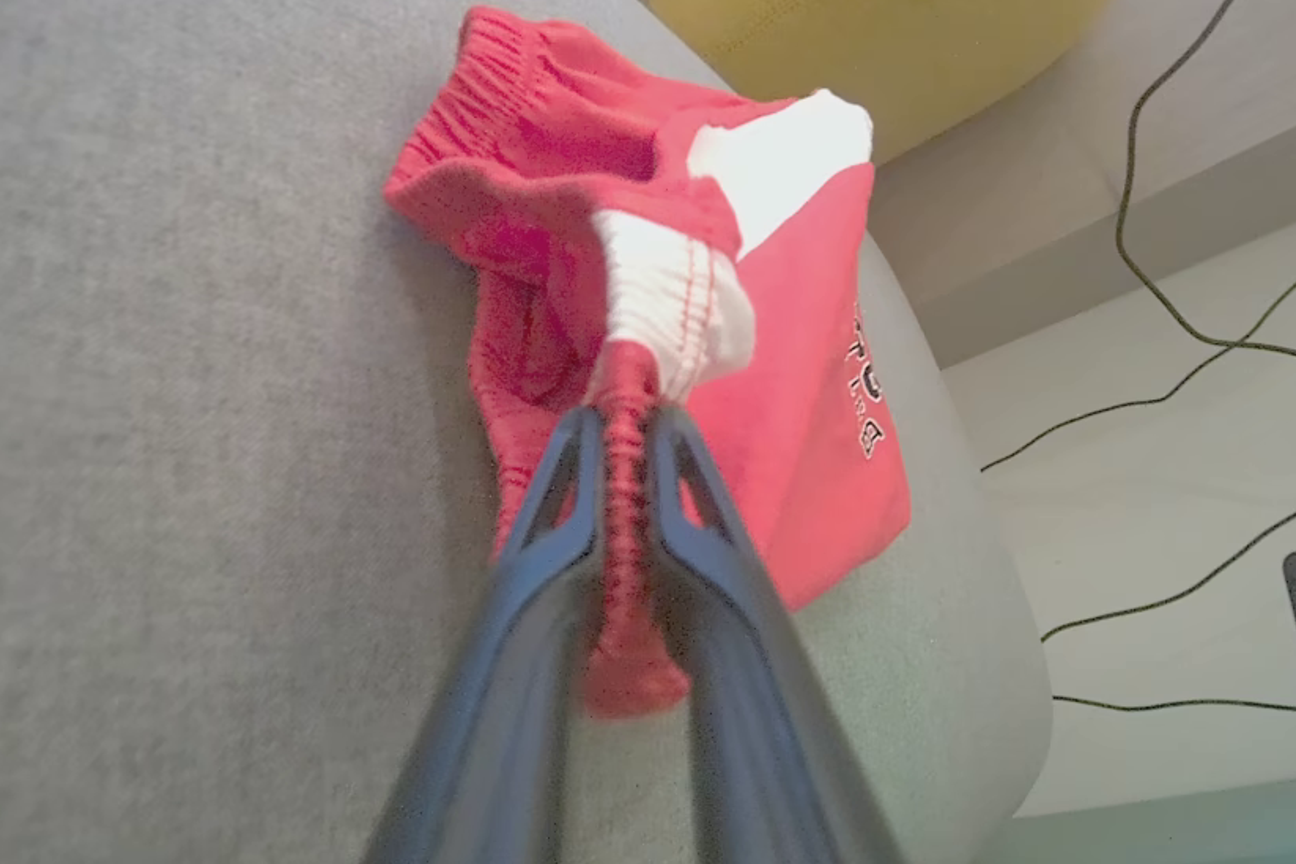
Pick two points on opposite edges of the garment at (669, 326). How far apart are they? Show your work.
Actual span ≈ 9.5 cm
Opposite edges: (472, 389), (855, 267)
Span in the image = √((855 - 472)² + (389 - 267)²) = 402 px
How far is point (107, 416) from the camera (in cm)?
11.7
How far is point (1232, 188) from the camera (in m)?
0.72
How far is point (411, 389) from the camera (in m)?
0.17
